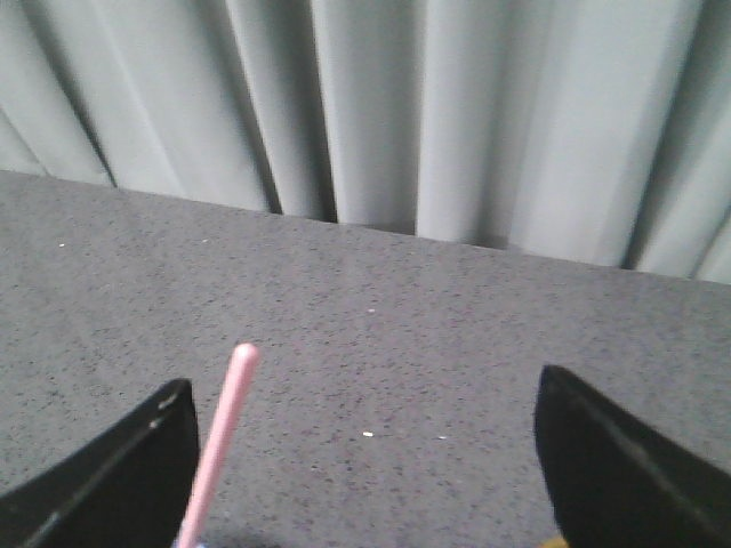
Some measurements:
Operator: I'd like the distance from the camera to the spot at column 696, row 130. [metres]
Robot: 0.407 metres
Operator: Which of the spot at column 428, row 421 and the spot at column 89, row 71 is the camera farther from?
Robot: The spot at column 89, row 71
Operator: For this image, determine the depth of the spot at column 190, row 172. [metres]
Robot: 0.580 metres
